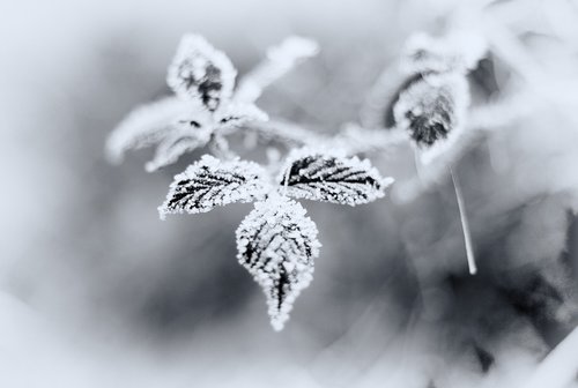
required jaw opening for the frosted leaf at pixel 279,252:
22 mm
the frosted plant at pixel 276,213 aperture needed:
63 mm
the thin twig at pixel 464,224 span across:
2 mm
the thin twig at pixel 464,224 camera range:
257 mm
